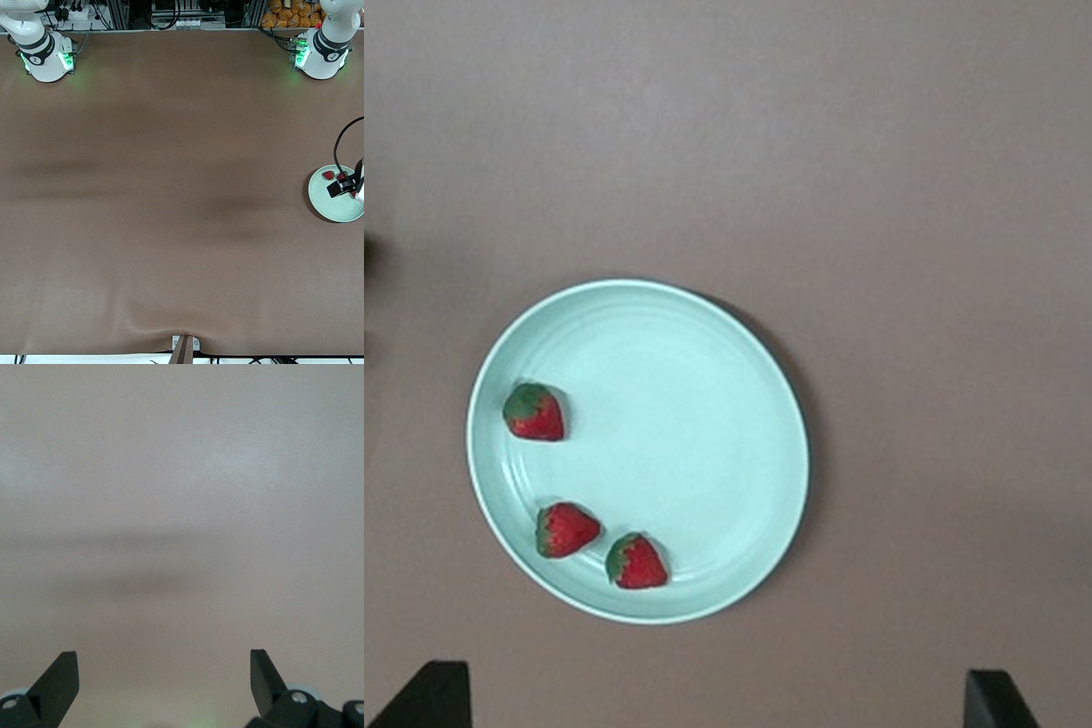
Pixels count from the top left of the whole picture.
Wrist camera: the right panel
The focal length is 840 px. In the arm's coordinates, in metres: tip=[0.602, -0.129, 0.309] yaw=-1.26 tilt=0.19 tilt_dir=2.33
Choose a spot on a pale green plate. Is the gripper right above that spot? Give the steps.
Pale green plate: at (713, 380)
Spot straight below the gripper: (849, 417)
Offset right in the picture ~ -0.074 m
Offset up in the picture ~ 0.021 m
Picture right, in the arm's axes = (cos(yaw), sin(yaw)) = (cos(-1.26), sin(-1.26)) = (0.306, -0.952)
Picture up, in the arm's axes = (-sin(yaw), cos(yaw)) = (0.952, 0.306)
Move = offset right * picture right + offset up * picture up = -0.074 * (0.306, -0.952) + 0.021 * (0.952, 0.306) = (-0.003, 0.077) m
Goal = tip + move = (0.602, -0.129) + (-0.003, 0.077) = (0.599, -0.052) m
Distance to move = sqrt((-0.003)**2 + 0.077**2) = 0.077 m
Lined up (within 0.02 m)? 0.077 >= 0.02, so no
